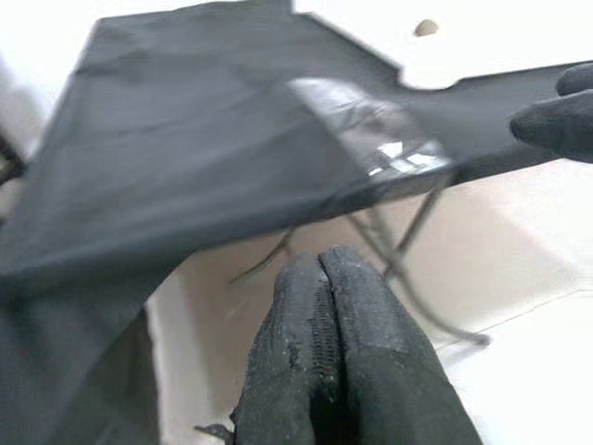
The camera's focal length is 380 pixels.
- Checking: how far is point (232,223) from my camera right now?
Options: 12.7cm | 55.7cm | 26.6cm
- 26.6cm
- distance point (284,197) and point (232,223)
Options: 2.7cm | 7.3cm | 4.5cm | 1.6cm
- 4.5cm
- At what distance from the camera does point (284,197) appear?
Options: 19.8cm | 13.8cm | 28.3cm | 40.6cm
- 28.3cm
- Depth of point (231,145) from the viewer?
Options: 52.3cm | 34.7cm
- 34.7cm
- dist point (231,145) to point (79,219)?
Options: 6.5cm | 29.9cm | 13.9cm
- 13.9cm
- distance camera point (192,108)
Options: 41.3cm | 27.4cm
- 41.3cm
